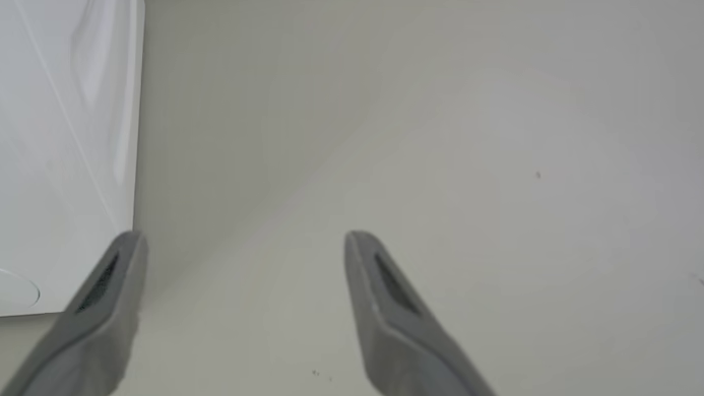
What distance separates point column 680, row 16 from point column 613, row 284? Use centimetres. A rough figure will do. 48
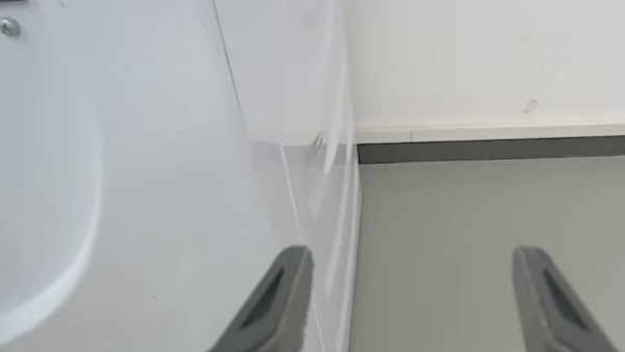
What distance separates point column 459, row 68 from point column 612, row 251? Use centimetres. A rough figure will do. 38
